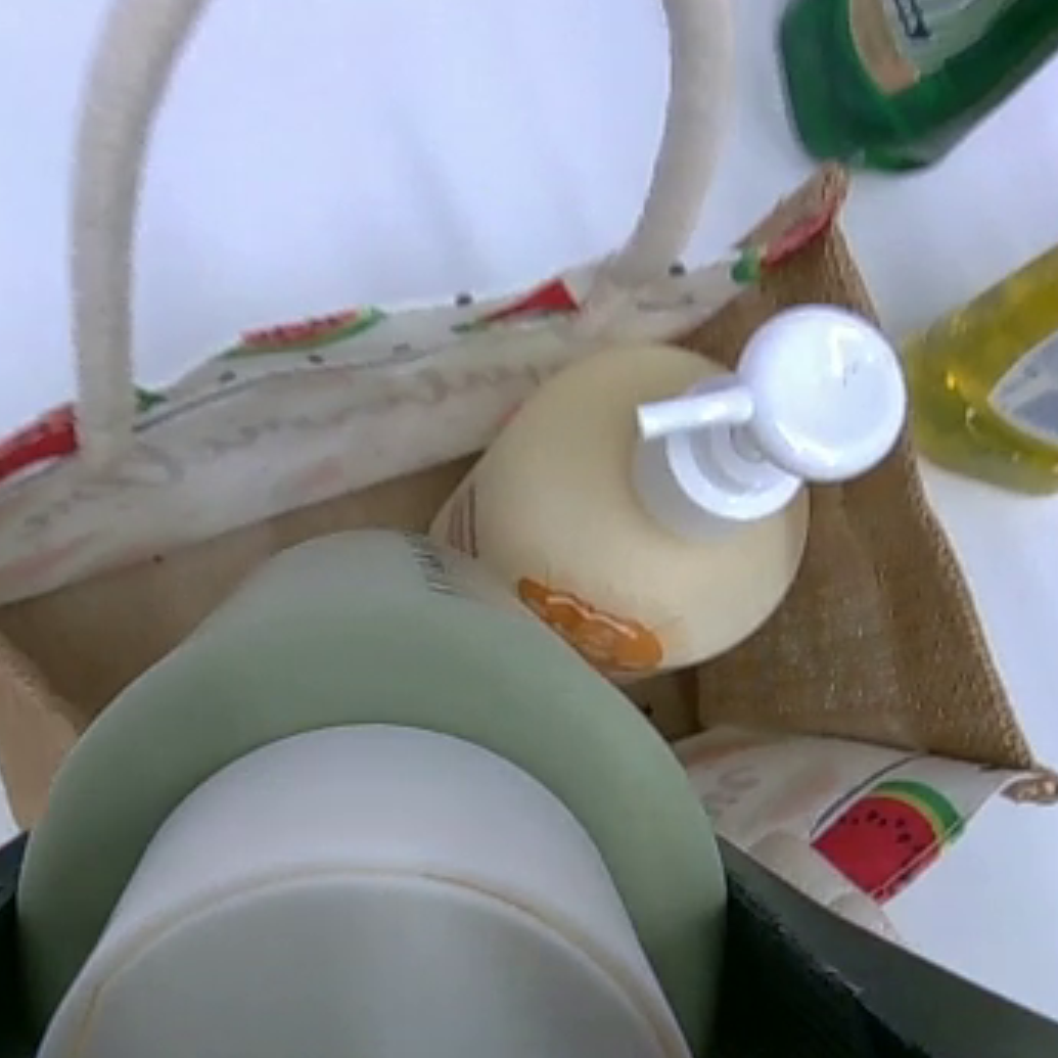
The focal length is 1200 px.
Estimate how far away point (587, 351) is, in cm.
27.6
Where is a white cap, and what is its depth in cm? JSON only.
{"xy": [811, 406], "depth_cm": 20.4}
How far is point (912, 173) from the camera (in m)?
0.422
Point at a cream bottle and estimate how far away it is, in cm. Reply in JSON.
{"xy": [633, 504], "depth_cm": 25.8}
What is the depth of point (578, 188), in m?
0.404
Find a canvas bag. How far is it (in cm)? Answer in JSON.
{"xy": [75, 544], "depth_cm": 32.2}
